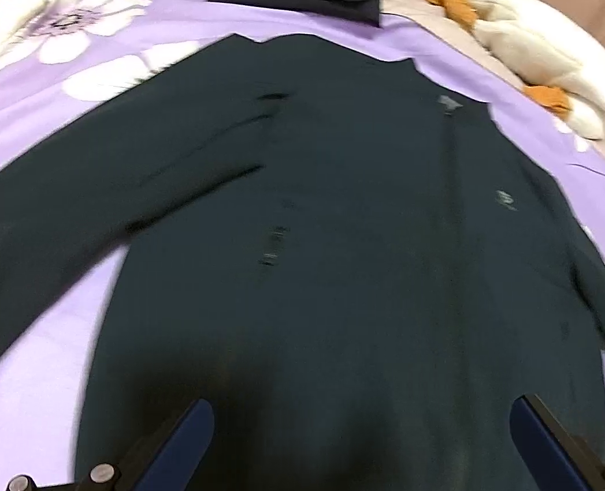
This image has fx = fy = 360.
Q1. depth from camera for pixel (248, 354)
Use inches. A rough figure will do. Digits only.
A1. 8

Q2. Give me the range from the camera to pixel (445, 299). Use inches. A rough figure will do. Digits only.
A2. 11

Q3. Between pixel (286, 92) and pixel (141, 429), which is further from where the shot was taken?
A3. pixel (286, 92)

Q4. Estimate the true distance between pixel (344, 284) and pixel (445, 299). Use inches. A rough figure will do. Digits only.
A4. 4

Q5. How far is pixel (227, 418) from me, looking through this camera, in inches? A rough figure will do. Digits only.
A5. 7

